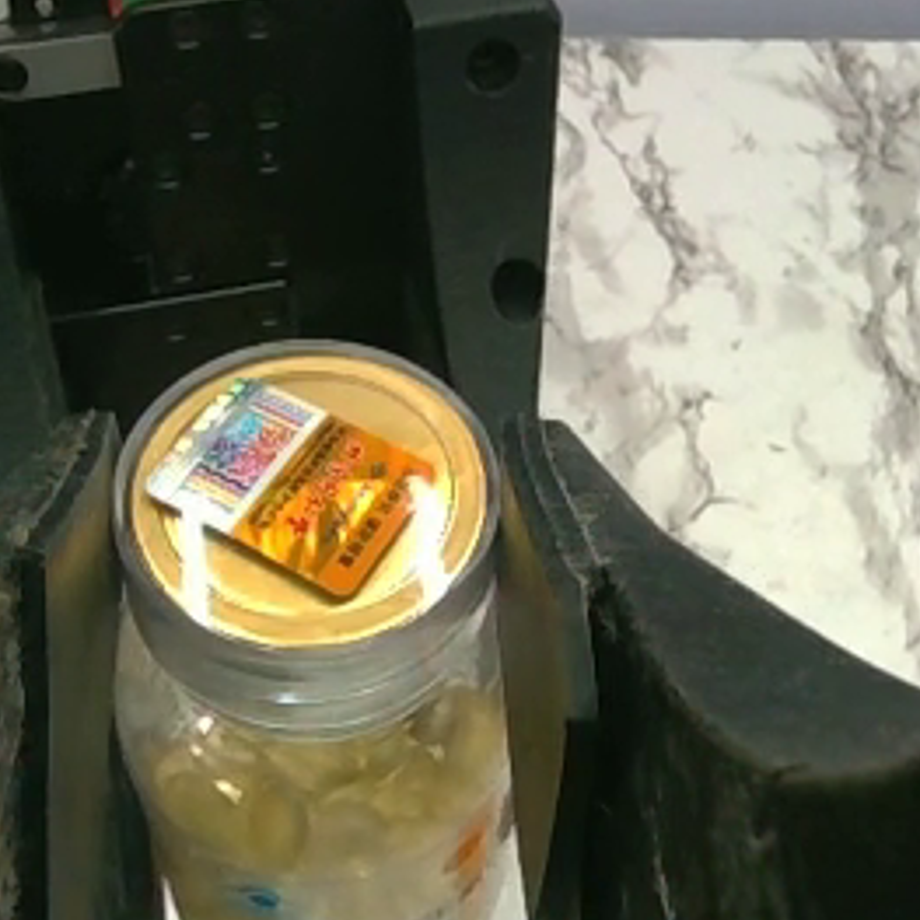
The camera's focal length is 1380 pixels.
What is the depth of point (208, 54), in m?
0.193
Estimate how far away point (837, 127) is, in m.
0.691
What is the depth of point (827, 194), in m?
0.656
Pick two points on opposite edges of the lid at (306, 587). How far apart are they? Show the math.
True size ≈ 3.9 cm
Endpoints: (306, 344), (306, 722)
Apparent size = 722 - 344 = 378 px
